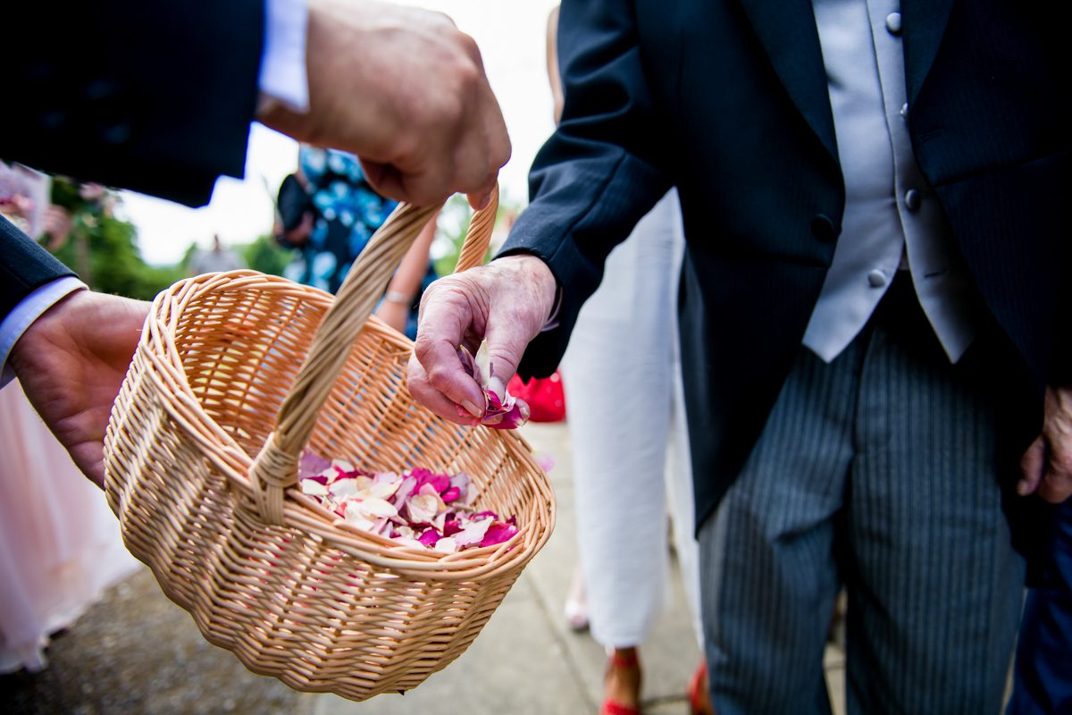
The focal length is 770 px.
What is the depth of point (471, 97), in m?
0.504
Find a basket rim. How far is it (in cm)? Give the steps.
Location: (295, 500)
Edges: (144, 337), (514, 568)
Apparent size = sqrt((514 - 144)^2 + (568 - 337)^2) = 436 px
Actual size ≈ 32.0 cm
Distance = focal length * actual size / apparent size = 770 * 32.0 / 436 = 56.5 cm
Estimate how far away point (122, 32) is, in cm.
41.5
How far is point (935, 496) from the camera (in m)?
0.789
